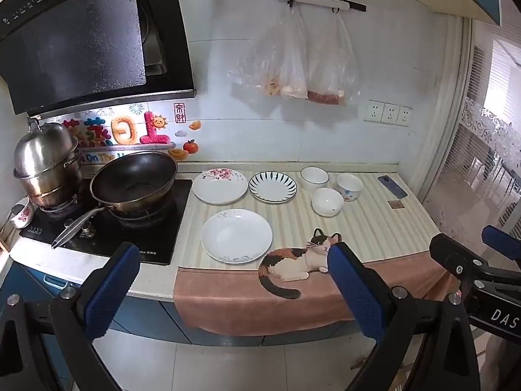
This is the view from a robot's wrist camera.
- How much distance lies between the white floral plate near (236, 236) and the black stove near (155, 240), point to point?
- 24.6 centimetres
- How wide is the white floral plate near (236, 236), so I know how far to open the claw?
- 20.9 centimetres
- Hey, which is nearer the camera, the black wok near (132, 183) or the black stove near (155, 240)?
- the black stove
